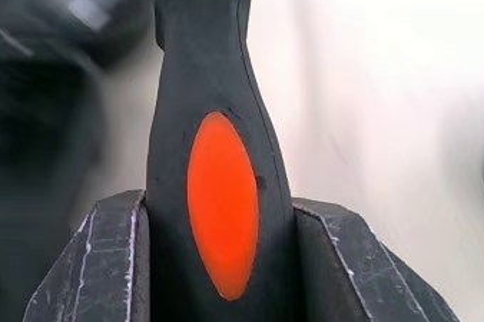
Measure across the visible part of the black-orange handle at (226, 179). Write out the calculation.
Physical size ≈ 2.1 cm
Edges: (148, 182), (285, 177)
Size in the image = √((285 − 148)² + (182 − 177)²) = 137 px
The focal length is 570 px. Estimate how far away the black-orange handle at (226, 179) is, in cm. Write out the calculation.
Depth = focal length × physical size ÷ size in the image = 570 × 2.1 ÷ 137 = 8.7 cm
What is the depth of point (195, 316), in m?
0.079
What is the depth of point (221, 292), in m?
0.079
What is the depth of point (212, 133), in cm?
8.6
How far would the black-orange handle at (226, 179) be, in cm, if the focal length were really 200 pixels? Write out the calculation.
Depth = focal length × physical size ÷ size in the image = 200 × 2.1 ÷ 137 = 3.1 cm
